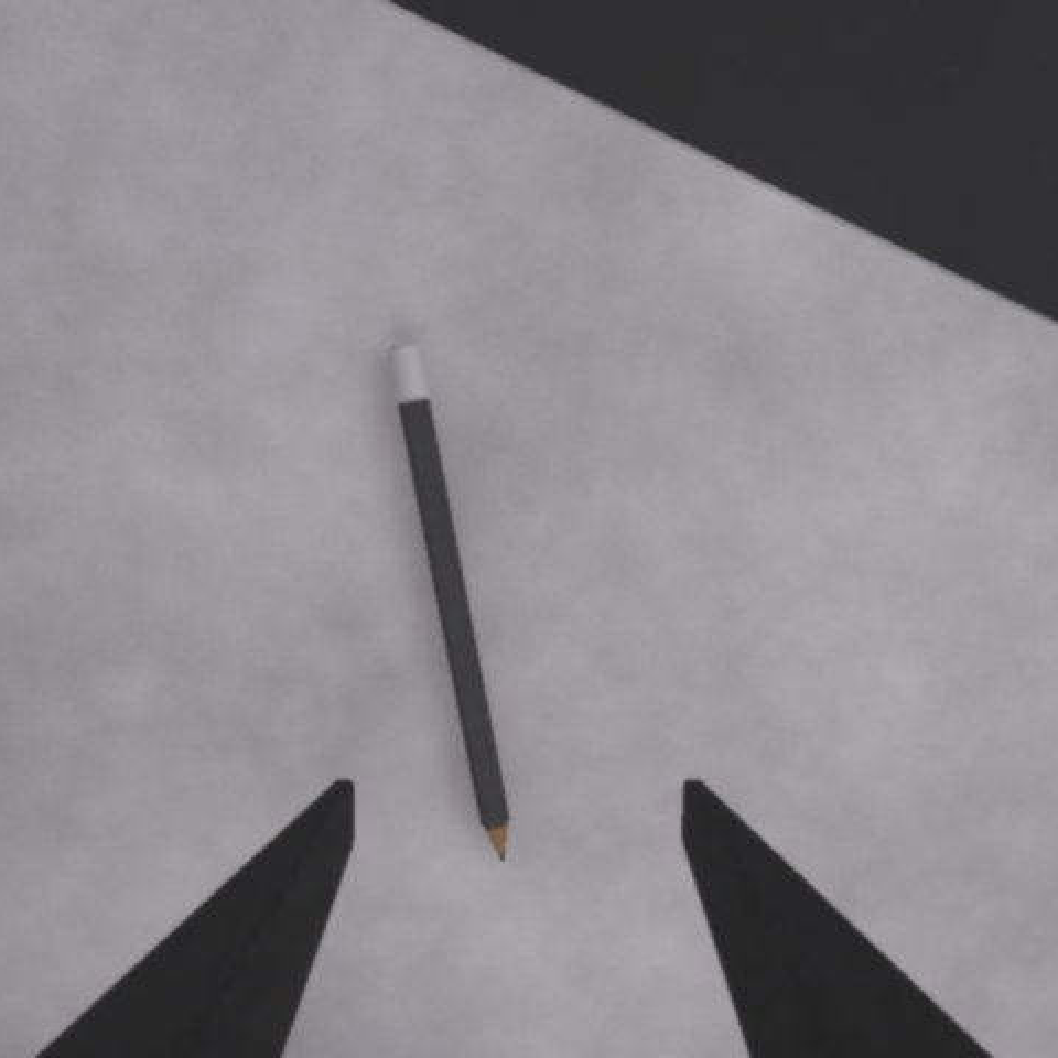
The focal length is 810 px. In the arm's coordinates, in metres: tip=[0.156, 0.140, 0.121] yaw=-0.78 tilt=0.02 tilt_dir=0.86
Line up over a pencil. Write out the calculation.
Pencil: at (450, 589)
Where the gripper would land: (521, 663)
Gap right in the picture ≈ -0.020 m
Gap up in the picture ≈ 0.023 m
Picture right, in the arm's axes = (cos(yaw), sin(yaw)) = (cos(-0.78), sin(-0.78)) = (0.711, -0.703)
Picture up, in the arm's axes = (-sin(yaw), cos(yaw)) = (0.703, 0.711)
Move = gap right × picture right + gap up × picture up = -0.020 × (0.711, -0.703) + 0.023 × (0.703, 0.711) = (0.002, 0.030) m
Goal = tip + move = (0.156, 0.140) + (0.002, 0.030) = (0.158, 0.170) m
Distance to move = √(0.002² + 0.030²) = 0.030 m
Lined up before the move (within 0.02 m)? 0.030 ≥ 0.02, so no
